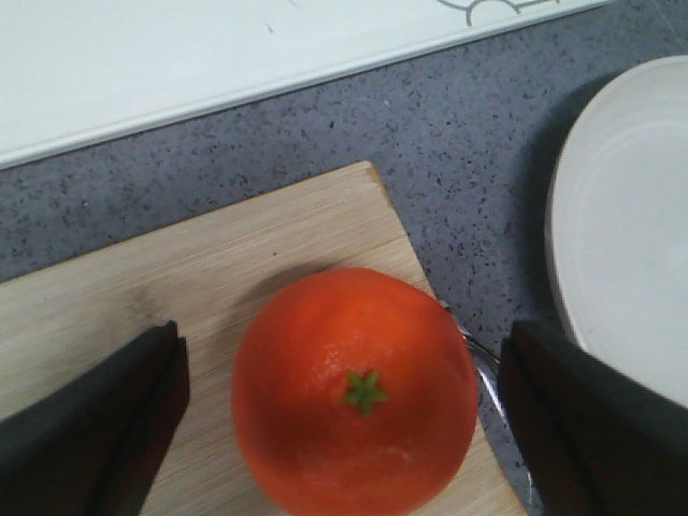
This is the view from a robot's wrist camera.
The distance between the lens and the spot at pixel <146, 105> is 20.2 centimeters.
As far as I can tell, the spot at pixel <301, 399> is 12.9 centimeters from the camera.
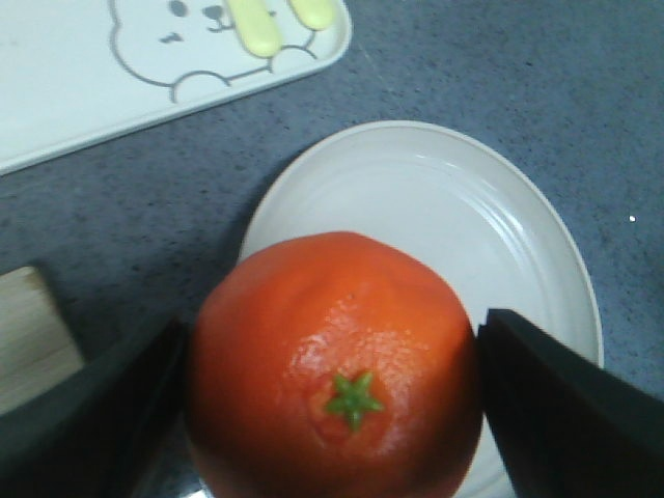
The distance between the lens and the spot at pixel <263, 444> is 8.7 centimeters.
As far as I can tell, the spot at pixel <535, 367> is 8.7 centimeters from the camera.
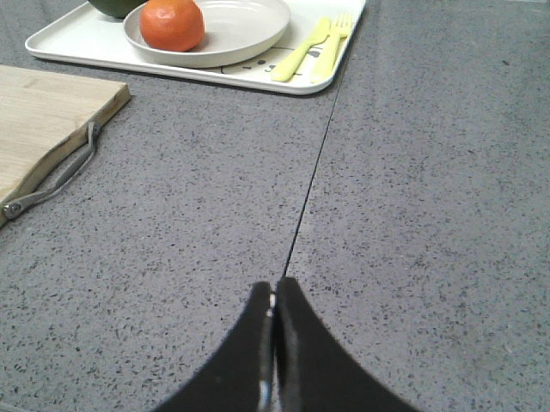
The distance between the lens and the spot at pixel <363, 146> is 37.6 centimeters.
As far as I can tell, the spot at pixel <100, 197> is 33.7 centimeters from the camera.
